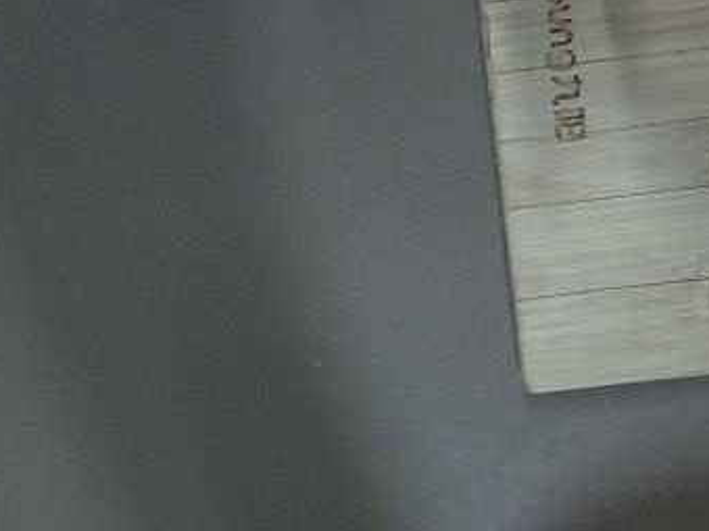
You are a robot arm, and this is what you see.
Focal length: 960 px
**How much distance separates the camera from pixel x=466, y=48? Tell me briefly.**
It's roughly 313 mm from the lens.

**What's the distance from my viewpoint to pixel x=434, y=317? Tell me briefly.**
I'd estimate 329 mm.

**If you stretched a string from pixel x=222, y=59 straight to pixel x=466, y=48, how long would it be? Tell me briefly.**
Somewhere around 80 mm.

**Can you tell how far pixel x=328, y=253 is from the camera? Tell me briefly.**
328 mm.

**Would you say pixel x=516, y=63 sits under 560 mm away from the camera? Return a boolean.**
True

